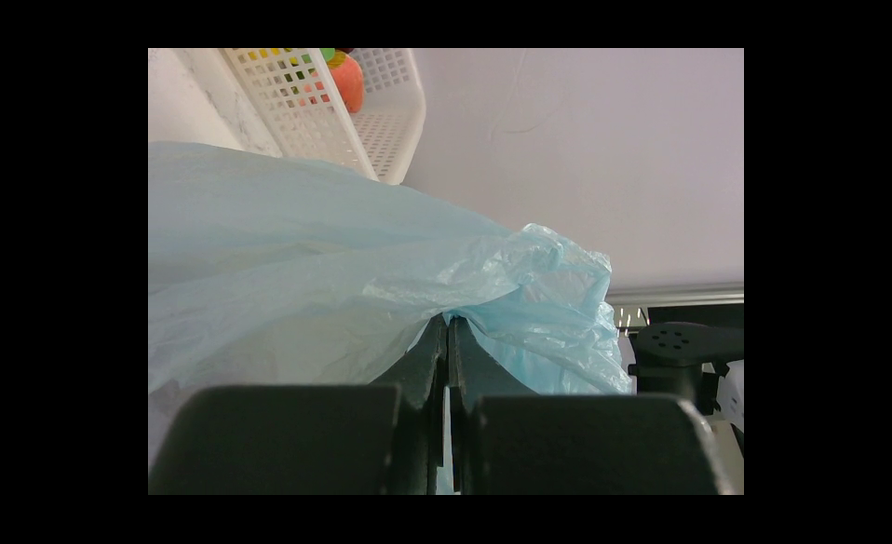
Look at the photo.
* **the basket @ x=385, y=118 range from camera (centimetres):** 51
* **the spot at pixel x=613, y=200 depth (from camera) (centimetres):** 62
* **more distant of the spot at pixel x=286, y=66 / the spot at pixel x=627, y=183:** spot at pixel x=627, y=183
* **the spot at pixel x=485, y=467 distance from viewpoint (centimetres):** 3
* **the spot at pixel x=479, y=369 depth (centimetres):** 9
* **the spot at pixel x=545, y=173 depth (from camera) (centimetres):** 60
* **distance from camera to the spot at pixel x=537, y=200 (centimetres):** 64
